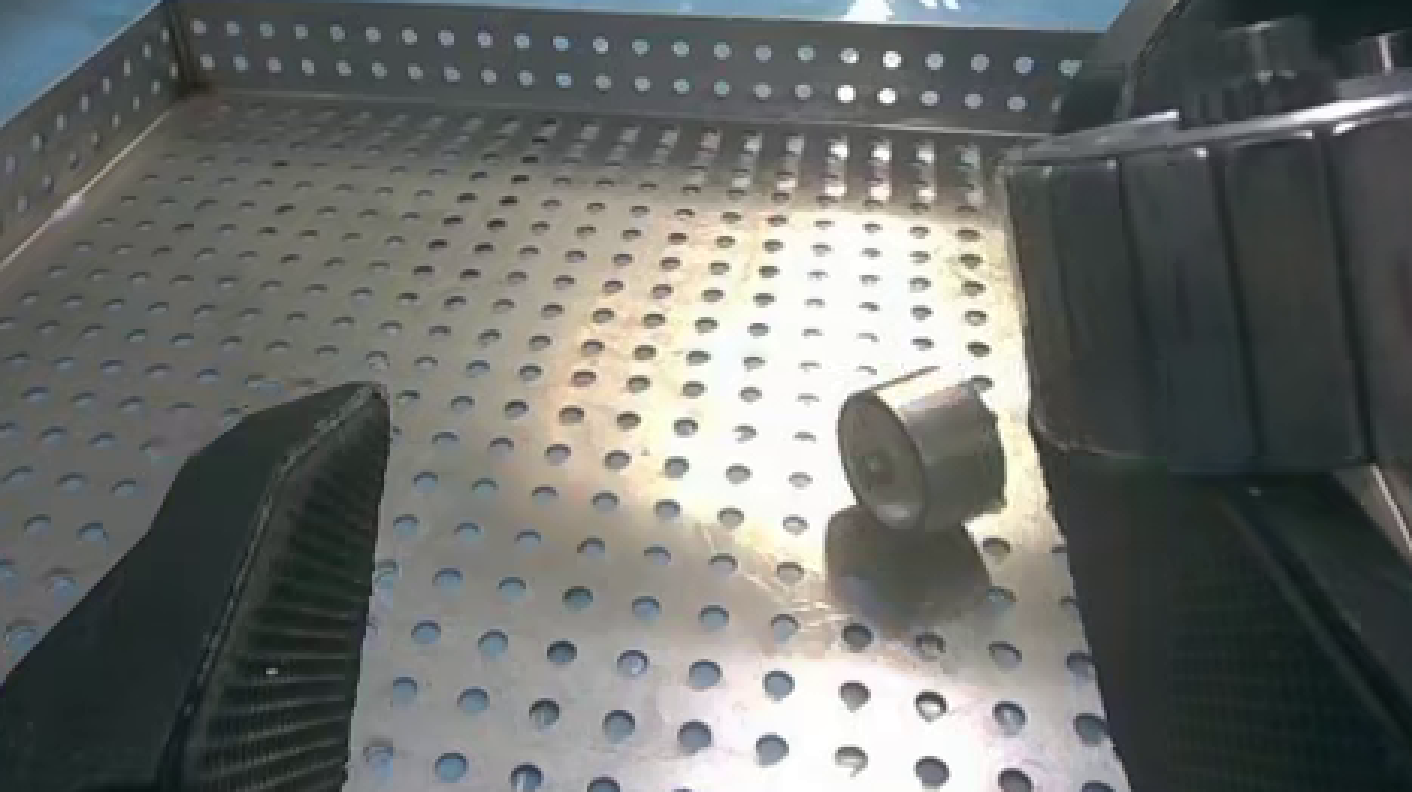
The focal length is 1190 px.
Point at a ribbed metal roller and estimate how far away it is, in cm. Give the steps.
Pixel: (1307, 288)
Edges: (1276, 115), (1322, 466)
Size in the image = √((1322 − 1276)² + (466 − 115)²) = 354 px
Real size ≈ 2.3 cm
Distance = focal length × real size / size in the image = 1190 × 2.3 / 354 = 7.7 cm
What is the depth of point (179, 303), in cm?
34.3
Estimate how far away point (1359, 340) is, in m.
0.074
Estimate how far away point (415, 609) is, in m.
0.252
